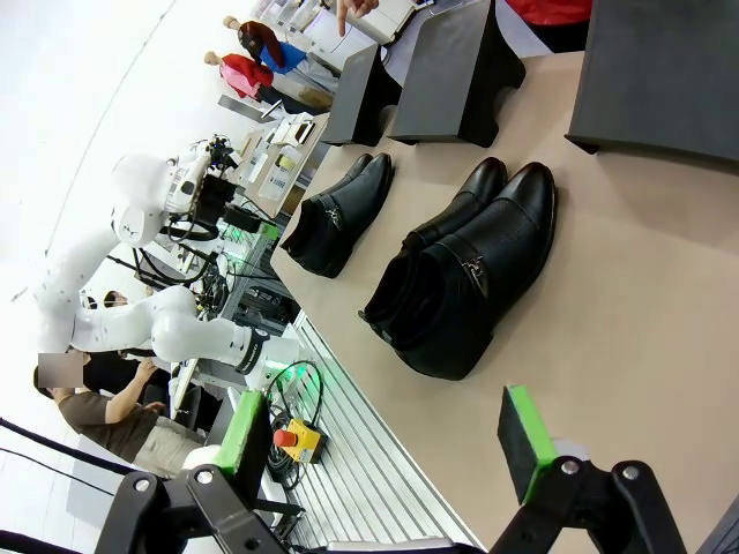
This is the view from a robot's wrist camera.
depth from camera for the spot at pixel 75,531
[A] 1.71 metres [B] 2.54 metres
[A] 1.71 metres

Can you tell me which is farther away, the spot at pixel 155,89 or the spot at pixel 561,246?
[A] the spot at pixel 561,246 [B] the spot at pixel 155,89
[B] the spot at pixel 155,89

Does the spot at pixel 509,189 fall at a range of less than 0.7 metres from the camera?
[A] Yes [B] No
[A] Yes

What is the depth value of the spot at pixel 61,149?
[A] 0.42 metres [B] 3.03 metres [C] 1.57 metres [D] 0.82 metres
[B] 3.03 metres

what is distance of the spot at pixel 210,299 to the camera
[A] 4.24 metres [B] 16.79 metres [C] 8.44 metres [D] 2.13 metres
[D] 2.13 metres

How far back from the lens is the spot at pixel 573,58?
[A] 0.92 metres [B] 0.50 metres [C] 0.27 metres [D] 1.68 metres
[B] 0.50 metres

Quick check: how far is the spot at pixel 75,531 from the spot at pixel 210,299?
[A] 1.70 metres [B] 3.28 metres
[A] 1.70 metres

